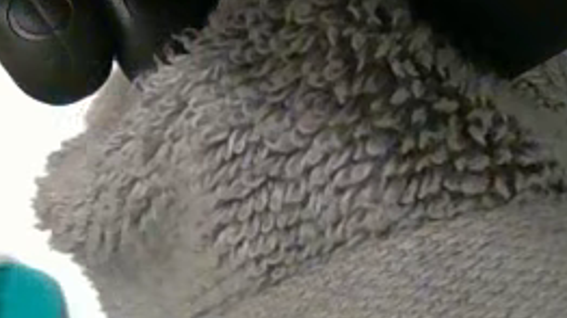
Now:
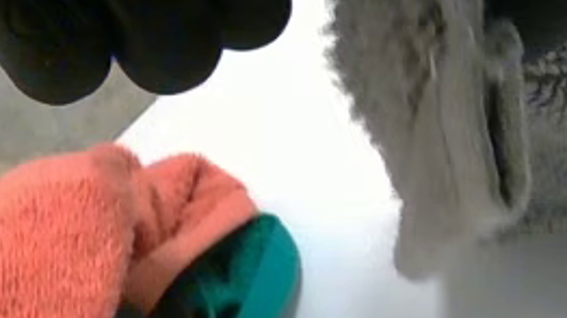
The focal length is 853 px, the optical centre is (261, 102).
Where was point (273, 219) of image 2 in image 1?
[8, 267]
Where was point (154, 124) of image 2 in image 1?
out of view
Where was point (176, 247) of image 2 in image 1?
out of view
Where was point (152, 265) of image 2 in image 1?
out of view
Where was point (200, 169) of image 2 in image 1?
out of view
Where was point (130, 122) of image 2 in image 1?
out of view
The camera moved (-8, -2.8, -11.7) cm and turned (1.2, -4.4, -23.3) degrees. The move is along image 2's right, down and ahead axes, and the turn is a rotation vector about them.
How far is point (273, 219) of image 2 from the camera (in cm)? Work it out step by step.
In image 1: (8, 267)
Lens distortion: small
Corrected for the turn = (8, 267) rotated by (-1.2, 4.4, 23.3) degrees = (29, 183)
Parallax in x = 29 − 273 = -244 px
Pixels from centre = 29 − 261 = -232 px
Depth = (focal length × move right − pixels from centre × move ahead) ÷ parallax = (853 × (-8) − (-232) × (-11.7)) ÷ (-244) = (-6824 − 2714.4) ÷ (-244) = -9538.4 ÷ (-244) = 39.1 cm
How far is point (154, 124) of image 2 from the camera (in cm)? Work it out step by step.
In image 1: out of view, so can't triangulate
Estimated depth ≈ 61.8 cm
